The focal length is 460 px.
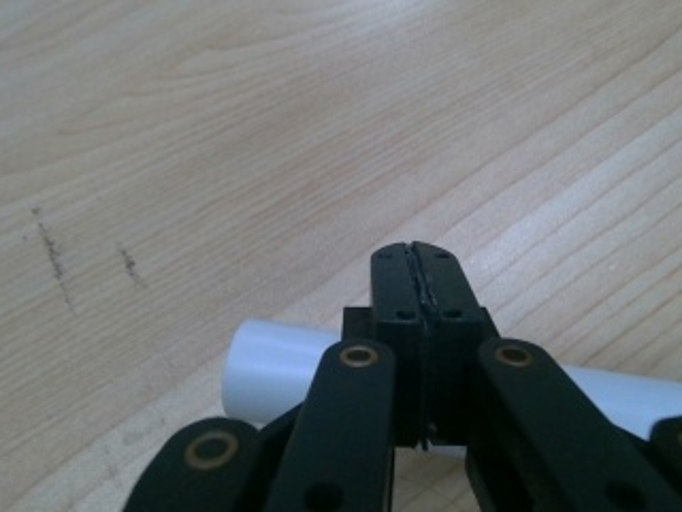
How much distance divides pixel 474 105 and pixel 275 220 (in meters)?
0.079

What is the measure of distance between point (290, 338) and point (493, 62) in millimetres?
125

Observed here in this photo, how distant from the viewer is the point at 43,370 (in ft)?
0.458

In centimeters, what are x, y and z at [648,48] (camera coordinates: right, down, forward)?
(11.1, -7.5, 16.0)

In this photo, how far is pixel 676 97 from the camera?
0.152 metres

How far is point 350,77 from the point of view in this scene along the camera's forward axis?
0.168m

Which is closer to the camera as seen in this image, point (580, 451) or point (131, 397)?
point (580, 451)

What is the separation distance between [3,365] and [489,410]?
143 millimetres

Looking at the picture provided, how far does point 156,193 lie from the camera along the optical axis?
0.158m

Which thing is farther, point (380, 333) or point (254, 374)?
point (254, 374)

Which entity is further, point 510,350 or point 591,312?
point 591,312

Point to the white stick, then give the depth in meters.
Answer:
(271, 370), 0.098 meters

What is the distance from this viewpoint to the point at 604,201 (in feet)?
0.462

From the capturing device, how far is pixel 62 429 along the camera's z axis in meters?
0.133

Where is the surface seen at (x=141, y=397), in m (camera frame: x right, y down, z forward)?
(-0.057, 0.040, 0.134)

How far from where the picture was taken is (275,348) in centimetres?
10.1

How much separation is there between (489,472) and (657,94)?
14.8 cm

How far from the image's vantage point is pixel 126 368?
137mm
